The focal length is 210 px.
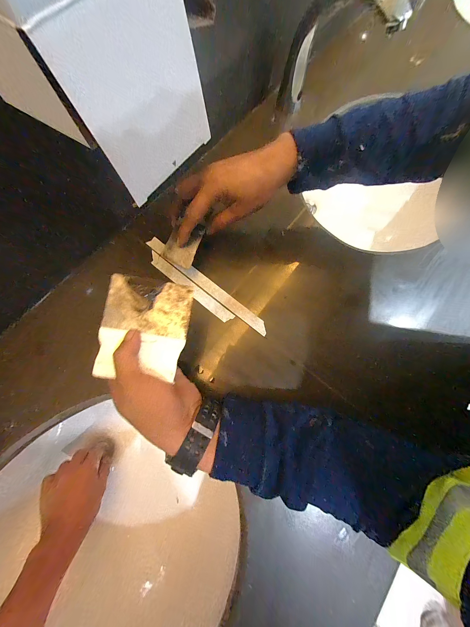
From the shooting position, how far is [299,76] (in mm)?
385

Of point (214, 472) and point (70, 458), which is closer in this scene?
point (214, 472)

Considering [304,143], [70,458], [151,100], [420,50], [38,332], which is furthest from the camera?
[420,50]

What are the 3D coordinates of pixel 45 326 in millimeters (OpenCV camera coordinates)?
(-290, 19, 318)

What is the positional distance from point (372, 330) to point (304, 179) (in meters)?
0.25

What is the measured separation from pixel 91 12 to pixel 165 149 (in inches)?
3.30

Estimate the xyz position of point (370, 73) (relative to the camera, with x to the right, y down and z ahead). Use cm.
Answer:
(54.3, -96.0, 83.2)

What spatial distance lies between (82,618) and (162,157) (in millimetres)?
647

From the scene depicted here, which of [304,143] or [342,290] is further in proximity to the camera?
[342,290]

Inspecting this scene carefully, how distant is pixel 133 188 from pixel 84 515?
517mm

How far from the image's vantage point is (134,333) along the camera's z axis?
0.697ft

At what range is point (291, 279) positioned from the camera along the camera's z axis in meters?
0.36

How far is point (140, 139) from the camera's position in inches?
7.04

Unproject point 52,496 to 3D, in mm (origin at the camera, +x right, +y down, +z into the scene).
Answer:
(-304, 305, 346)

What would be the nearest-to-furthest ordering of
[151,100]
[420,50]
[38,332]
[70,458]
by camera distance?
[151,100] → [38,332] → [70,458] → [420,50]

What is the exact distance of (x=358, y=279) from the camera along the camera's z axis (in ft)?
1.17

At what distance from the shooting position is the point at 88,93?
0.450ft

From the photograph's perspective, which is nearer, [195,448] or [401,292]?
[195,448]

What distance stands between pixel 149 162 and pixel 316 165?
19.7cm

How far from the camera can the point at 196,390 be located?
0.24 metres

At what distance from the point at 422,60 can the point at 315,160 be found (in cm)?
114.9

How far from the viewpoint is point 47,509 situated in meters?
0.33

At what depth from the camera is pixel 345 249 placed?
36.1cm
